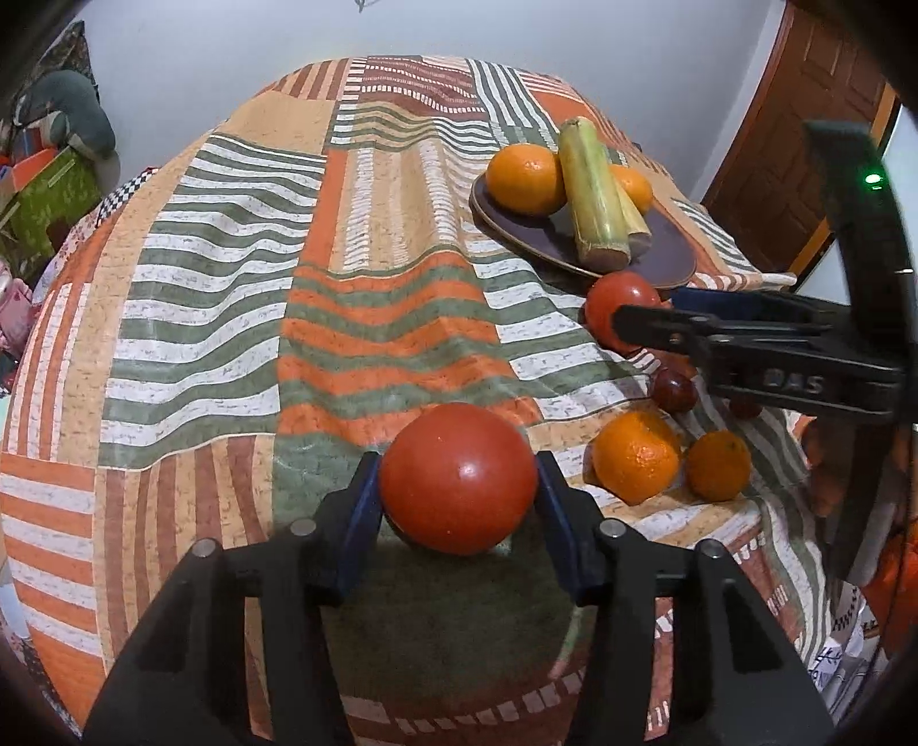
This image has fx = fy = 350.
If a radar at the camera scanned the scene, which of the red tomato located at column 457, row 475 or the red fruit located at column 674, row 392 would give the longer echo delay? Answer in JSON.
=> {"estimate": "the red fruit"}
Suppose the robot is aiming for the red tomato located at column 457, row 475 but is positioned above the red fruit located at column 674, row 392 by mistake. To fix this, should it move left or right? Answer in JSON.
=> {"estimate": "left"}
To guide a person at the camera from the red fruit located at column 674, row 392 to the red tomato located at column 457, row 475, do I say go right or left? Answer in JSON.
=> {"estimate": "left"}
